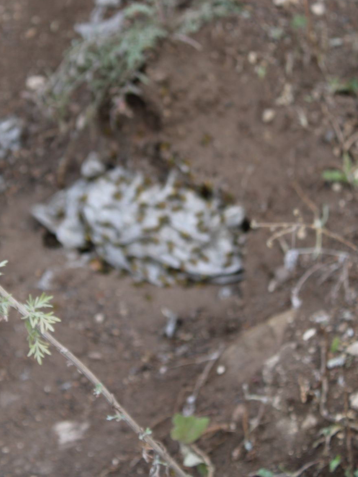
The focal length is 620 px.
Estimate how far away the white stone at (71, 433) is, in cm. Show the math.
Opposite edges: (53, 427), (88, 427)
True size: about 14.0 cm
Apparent size = 88 - 53 = 35 px
Distance from the camera = focal length * true size / apparent size = 620 * 14.0 / 35 = 248.0 cm
